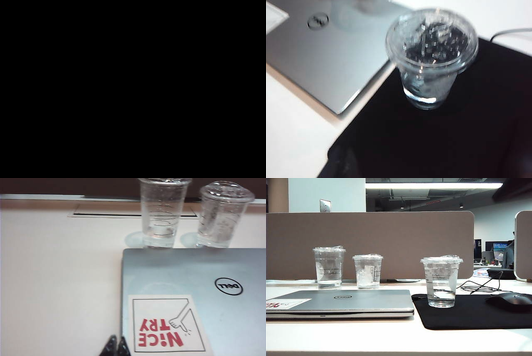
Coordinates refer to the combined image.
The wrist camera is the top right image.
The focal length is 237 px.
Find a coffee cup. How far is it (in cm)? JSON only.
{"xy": [430, 58], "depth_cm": 24.3}
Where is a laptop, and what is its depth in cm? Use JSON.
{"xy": [322, 50], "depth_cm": 39.7}
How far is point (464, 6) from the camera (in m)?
0.444
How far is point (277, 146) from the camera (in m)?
0.326
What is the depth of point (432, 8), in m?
0.458
